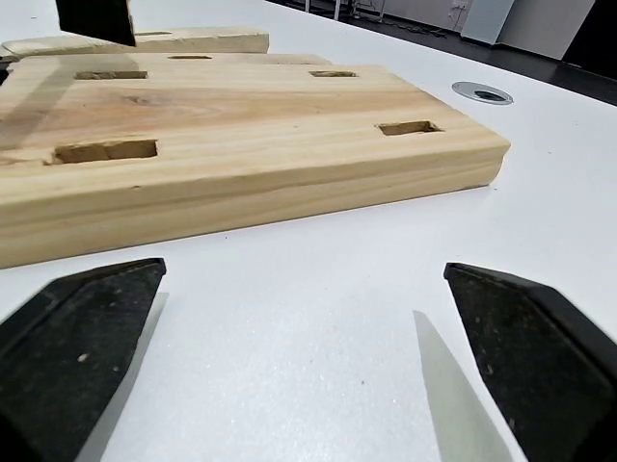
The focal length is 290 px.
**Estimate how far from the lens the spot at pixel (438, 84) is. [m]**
around 0.317 meters

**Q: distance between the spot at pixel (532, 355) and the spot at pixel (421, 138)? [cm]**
around 13.0 centimeters

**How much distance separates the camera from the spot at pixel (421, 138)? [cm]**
around 16.1 centimeters

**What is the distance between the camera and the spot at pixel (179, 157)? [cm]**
around 12.3 centimeters

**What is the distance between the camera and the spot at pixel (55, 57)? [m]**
around 0.194 meters

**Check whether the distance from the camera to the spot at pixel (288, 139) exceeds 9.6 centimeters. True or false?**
true

